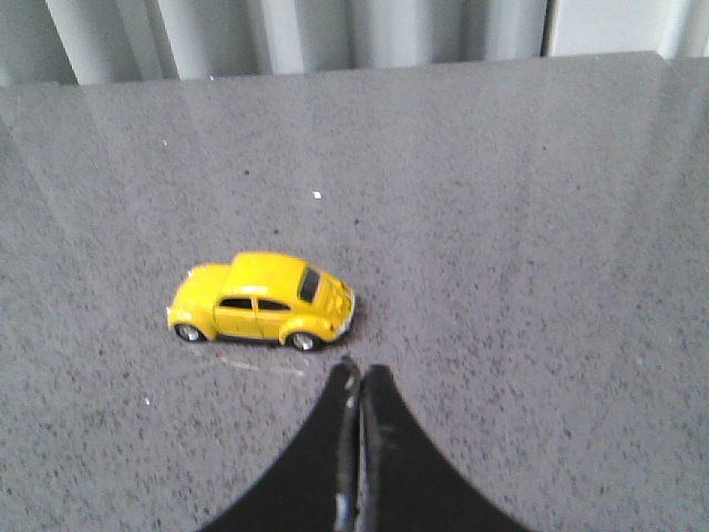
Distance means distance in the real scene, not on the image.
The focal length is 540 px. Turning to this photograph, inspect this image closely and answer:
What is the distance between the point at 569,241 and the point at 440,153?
0.146 metres

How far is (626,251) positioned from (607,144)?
14.1cm

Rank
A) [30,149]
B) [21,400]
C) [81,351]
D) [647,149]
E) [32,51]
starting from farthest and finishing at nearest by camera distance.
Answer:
[32,51], [30,149], [647,149], [81,351], [21,400]

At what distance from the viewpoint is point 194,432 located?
0.276 metres

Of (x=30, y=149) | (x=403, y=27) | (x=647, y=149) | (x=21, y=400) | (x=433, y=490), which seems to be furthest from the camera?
(x=403, y=27)

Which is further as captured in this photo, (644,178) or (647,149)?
(647,149)

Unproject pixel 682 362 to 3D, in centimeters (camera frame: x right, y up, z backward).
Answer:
(17.0, -5.7, -28.6)

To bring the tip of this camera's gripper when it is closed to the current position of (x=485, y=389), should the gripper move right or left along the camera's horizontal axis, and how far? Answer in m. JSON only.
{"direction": "right", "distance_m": 0.065}

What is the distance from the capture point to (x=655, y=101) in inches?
20.20

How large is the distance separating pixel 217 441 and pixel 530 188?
288 millimetres

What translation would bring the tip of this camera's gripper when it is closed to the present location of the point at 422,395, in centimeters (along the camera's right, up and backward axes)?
(3.3, -4.2, -16.6)

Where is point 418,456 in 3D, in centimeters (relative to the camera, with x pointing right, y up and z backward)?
(0.9, -2.9, -7.9)

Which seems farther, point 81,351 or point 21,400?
point 81,351

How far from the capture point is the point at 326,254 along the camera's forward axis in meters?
0.375

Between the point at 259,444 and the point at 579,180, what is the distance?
12.11 inches

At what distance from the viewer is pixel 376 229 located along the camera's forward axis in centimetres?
39.3

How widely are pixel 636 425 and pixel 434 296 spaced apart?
0.415ft

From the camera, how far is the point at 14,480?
0.865 feet

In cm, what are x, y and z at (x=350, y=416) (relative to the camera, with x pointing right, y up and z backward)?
(-0.1, -2.7, -9.0)

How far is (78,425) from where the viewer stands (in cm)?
28.5

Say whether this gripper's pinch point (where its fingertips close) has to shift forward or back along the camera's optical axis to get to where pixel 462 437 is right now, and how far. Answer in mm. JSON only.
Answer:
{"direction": "forward", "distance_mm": 146}

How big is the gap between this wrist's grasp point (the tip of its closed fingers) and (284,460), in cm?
4.1

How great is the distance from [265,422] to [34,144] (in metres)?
0.417

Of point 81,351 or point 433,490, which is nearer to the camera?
point 433,490

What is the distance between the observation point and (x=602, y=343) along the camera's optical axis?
0.985 feet

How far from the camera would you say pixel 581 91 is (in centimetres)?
54.0

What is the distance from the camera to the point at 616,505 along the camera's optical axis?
233 millimetres
